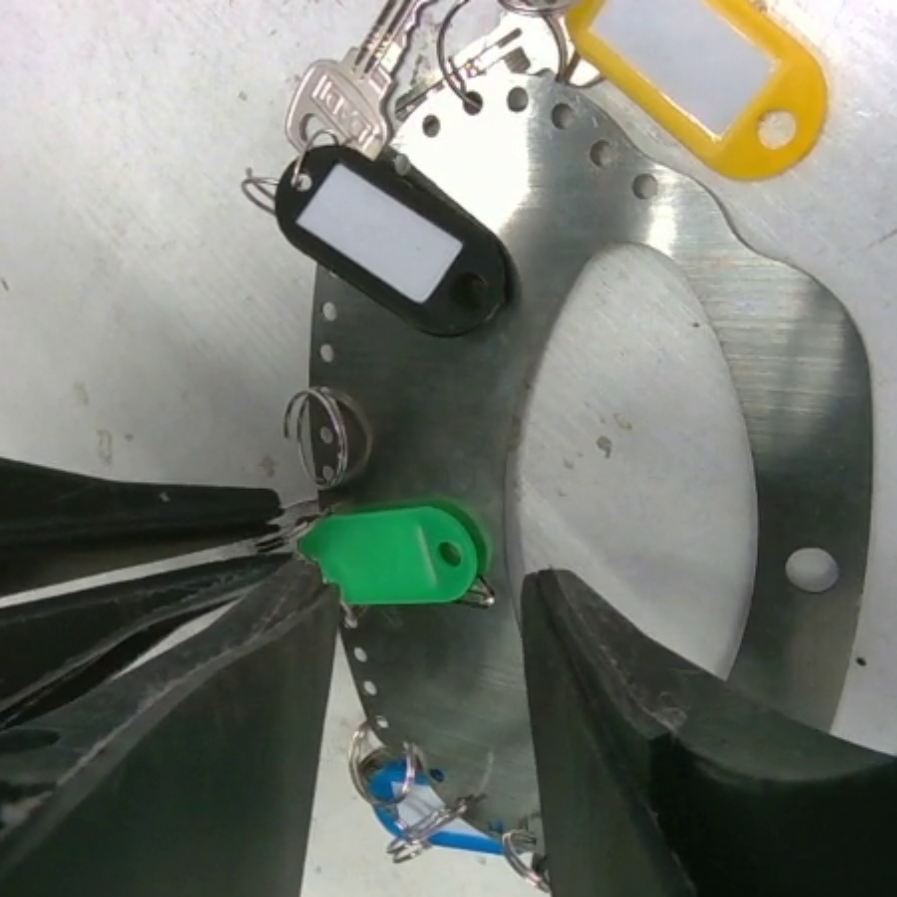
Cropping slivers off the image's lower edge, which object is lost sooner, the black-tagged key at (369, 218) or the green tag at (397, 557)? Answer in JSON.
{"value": "the green tag"}
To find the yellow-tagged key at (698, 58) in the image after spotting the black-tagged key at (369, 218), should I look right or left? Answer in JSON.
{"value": "right"}
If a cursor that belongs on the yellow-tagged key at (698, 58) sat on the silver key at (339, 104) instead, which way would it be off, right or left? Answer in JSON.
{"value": "left"}
